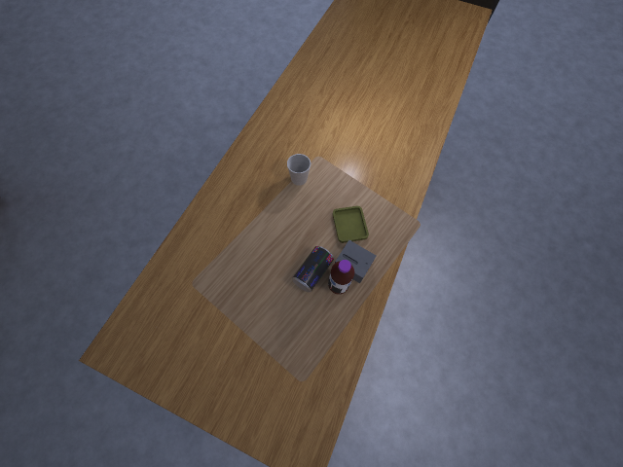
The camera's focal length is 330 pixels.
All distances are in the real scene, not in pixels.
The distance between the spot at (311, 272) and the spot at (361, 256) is 0.153 metres.
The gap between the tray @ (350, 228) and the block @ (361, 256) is 0.015 metres.
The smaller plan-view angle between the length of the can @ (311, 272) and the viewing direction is 32 degrees.
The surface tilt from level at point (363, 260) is 0 degrees.
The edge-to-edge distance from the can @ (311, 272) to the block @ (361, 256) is 0.009 metres.
